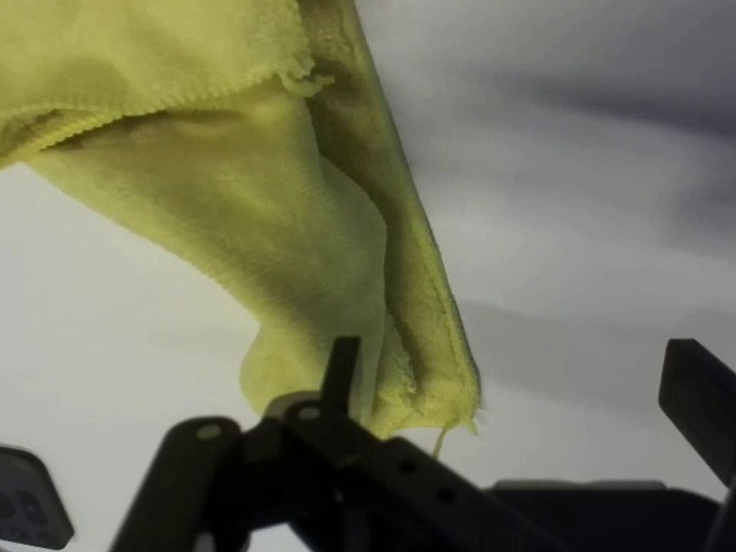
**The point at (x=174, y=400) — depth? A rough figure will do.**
282 mm

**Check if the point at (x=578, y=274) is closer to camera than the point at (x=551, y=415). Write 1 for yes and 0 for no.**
1

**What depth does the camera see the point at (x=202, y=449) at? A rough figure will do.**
104 mm

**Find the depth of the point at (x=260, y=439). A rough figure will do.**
115 mm

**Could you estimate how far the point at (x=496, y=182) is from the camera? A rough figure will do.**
197 mm

